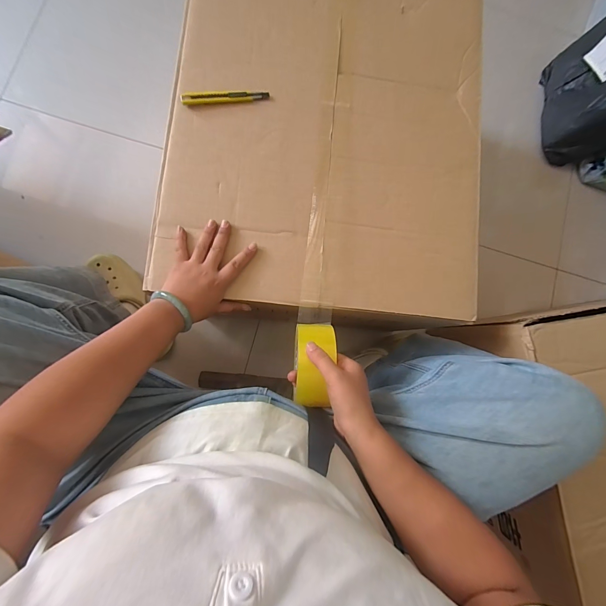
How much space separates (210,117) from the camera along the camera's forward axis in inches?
19.87

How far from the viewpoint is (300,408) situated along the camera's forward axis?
0.39 metres

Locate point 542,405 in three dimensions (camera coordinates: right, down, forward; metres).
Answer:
(0.281, 0.121, 0.367)

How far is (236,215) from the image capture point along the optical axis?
19.28 inches

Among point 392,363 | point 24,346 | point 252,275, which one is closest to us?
point 24,346

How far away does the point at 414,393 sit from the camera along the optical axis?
0.43m

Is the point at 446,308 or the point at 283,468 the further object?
the point at 446,308

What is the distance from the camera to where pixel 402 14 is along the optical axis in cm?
56.0

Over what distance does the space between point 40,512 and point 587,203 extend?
1.35 m

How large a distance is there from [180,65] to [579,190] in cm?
112.3

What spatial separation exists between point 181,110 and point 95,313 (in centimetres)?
36.9

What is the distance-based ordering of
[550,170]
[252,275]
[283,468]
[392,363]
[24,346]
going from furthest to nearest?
[550,170], [392,363], [252,275], [24,346], [283,468]

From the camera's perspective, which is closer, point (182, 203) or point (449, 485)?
point (449, 485)

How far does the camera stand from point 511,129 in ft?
4.07

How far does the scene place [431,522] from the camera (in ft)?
1.03

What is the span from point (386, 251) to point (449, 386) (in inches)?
8.79

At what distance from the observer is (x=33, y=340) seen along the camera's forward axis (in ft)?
1.15

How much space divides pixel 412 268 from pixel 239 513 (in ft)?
1.39

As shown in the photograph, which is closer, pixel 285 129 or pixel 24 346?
pixel 24 346

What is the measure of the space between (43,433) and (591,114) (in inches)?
50.73

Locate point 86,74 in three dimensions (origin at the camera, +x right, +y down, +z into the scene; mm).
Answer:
(-656, -692, 947)

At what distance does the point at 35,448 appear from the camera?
259mm

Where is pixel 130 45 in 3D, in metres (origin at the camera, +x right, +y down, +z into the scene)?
(-0.545, -0.813, 0.986)
